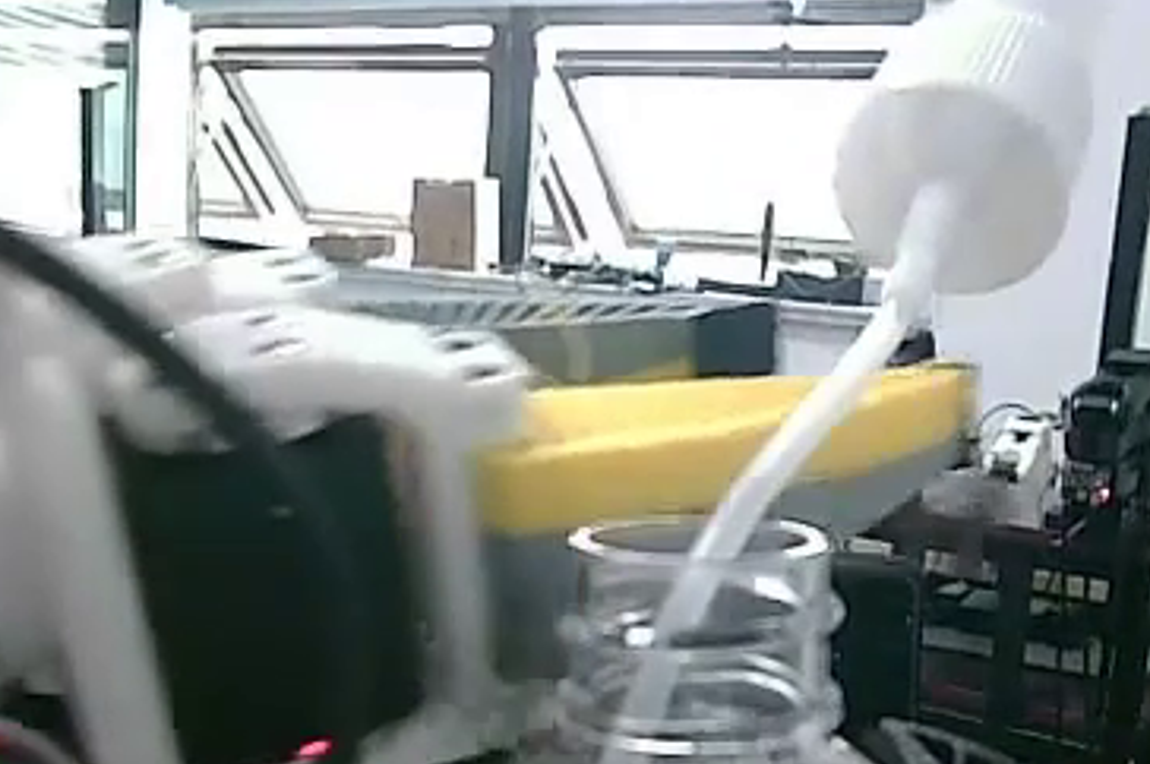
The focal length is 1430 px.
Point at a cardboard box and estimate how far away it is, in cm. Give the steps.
Location: (453, 219)
Edge pixels: (412, 224), (497, 224)
Size in the image = 497 - 412 = 85 px
Real size ~ 17.2 cm
Depth = focal length * real size / size in the image = 1430 * 17.2 / 85 = 289.4 cm
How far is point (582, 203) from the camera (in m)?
2.885
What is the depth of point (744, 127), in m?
2.705
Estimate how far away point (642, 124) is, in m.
2.813
